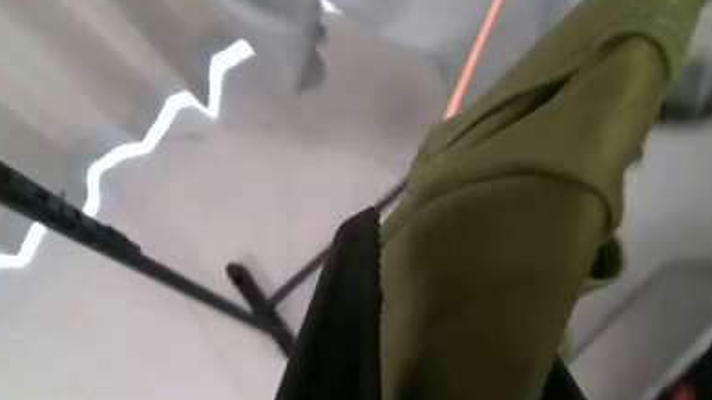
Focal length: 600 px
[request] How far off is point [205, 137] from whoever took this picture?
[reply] 147.8 centimeters.
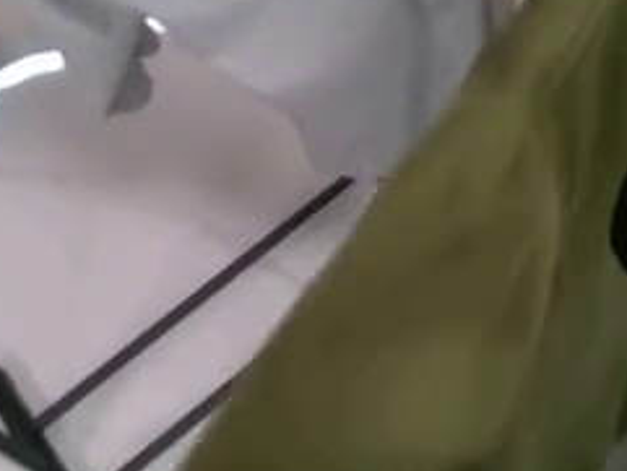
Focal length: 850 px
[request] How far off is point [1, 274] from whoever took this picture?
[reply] 133.5 centimeters.
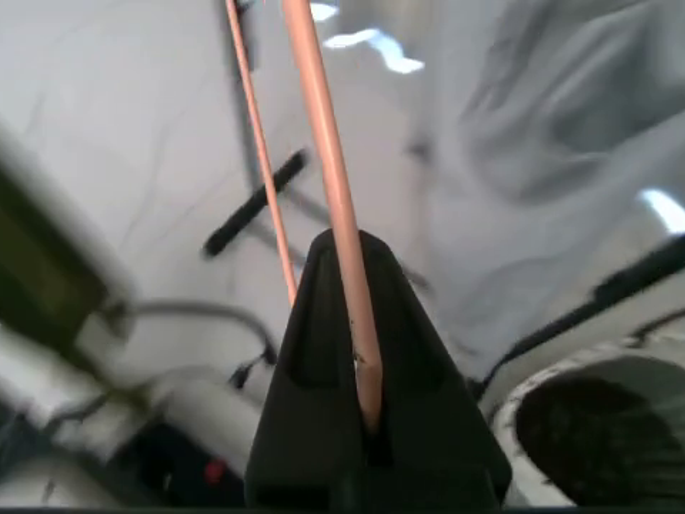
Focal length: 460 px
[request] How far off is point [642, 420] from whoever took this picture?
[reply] 99.2 centimeters.
